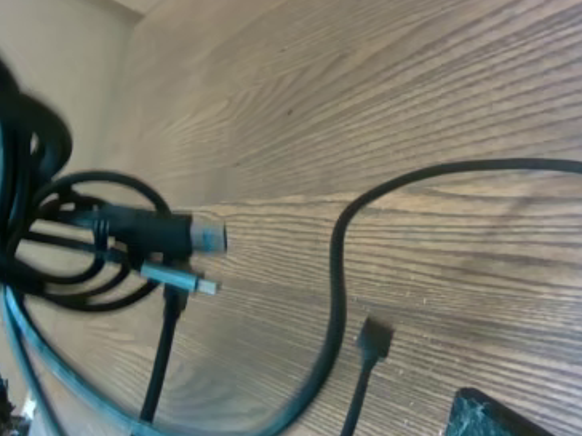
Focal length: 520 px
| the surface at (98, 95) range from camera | 0.939 metres |
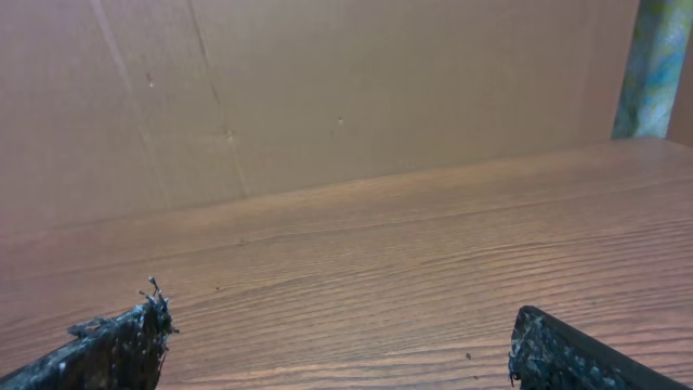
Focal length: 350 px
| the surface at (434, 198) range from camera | 0.526 metres |
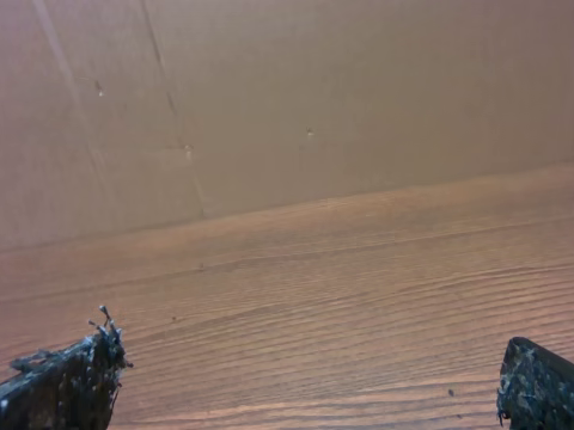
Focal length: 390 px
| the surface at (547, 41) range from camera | 0.515 metres |
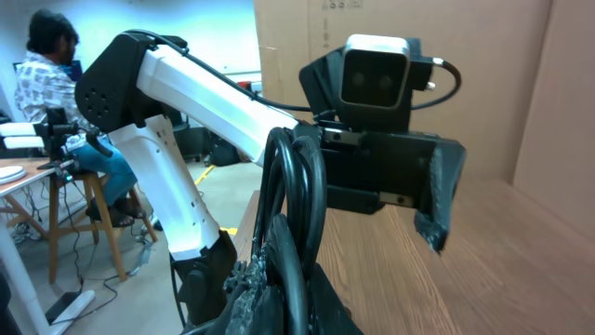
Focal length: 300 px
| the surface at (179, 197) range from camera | 0.396 metres |
